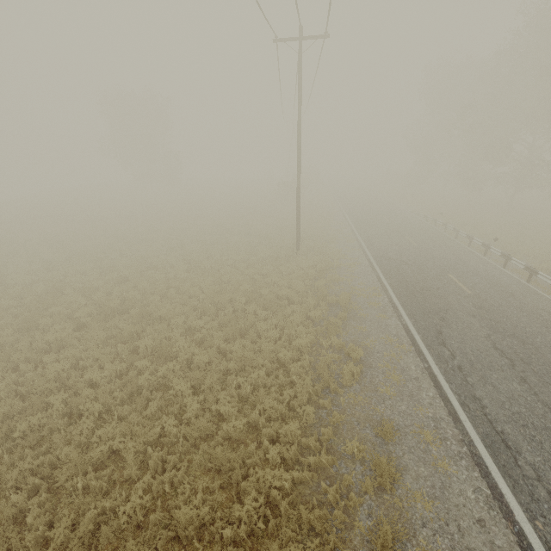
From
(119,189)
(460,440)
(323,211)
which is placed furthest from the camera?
(119,189)

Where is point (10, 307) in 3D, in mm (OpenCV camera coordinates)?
(-12267, 1496, 12766)

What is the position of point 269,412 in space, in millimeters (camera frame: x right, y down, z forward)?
(-149, 3668, 7359)

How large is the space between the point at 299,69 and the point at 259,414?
1668 cm

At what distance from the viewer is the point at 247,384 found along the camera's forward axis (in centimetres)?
816

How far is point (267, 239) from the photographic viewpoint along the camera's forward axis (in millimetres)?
22203

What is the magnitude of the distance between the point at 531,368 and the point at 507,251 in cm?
1418

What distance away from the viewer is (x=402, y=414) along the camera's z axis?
7.48 metres

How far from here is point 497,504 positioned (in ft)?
18.2

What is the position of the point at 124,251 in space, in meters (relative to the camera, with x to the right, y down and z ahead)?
(-10.21, -1.60, 18.62)

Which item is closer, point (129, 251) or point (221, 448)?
point (221, 448)

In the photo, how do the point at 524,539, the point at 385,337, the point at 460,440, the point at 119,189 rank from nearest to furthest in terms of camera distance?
the point at 524,539 → the point at 460,440 → the point at 385,337 → the point at 119,189

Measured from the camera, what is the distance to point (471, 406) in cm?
748

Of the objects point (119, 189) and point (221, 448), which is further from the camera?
point (119, 189)

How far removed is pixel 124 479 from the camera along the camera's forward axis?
6.18 metres

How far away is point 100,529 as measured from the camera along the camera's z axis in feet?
17.6

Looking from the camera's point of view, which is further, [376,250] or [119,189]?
[119,189]

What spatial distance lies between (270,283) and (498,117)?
3471 centimetres

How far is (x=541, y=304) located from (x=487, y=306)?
264cm
